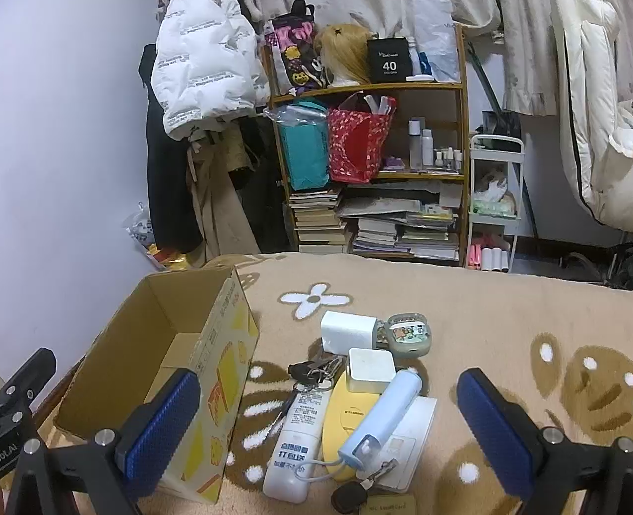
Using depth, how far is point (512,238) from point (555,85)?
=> About 680 mm.
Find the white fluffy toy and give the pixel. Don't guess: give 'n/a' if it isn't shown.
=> n/a
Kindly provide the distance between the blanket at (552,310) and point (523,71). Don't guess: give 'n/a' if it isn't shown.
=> Somewhere around 972 mm.
